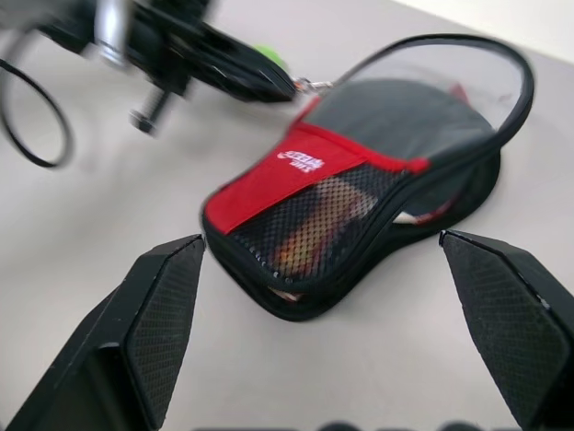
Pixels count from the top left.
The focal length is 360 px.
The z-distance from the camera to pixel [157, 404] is 69 mm.
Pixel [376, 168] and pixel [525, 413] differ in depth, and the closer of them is pixel [525, 413].
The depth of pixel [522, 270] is 73 mm.
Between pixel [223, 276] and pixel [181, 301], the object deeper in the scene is pixel [223, 276].
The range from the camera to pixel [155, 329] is 69 mm.
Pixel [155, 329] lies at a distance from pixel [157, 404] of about 15 mm.
